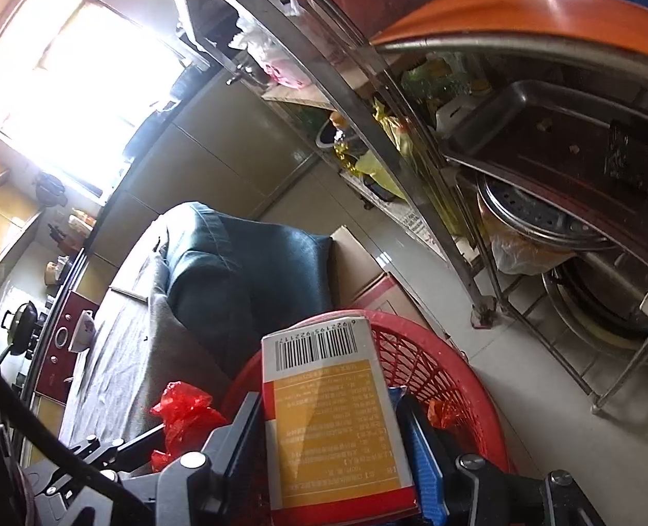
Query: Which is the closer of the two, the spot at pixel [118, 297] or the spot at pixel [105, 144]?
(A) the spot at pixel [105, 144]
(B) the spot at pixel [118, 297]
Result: B
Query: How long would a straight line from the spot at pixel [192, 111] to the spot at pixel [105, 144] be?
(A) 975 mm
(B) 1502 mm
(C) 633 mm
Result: A
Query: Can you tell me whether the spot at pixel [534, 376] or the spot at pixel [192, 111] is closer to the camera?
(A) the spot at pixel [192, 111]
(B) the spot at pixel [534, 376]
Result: B
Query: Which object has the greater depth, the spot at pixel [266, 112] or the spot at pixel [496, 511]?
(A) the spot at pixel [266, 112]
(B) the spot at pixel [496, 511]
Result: A
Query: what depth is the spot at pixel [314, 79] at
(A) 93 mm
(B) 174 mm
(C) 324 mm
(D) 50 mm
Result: C
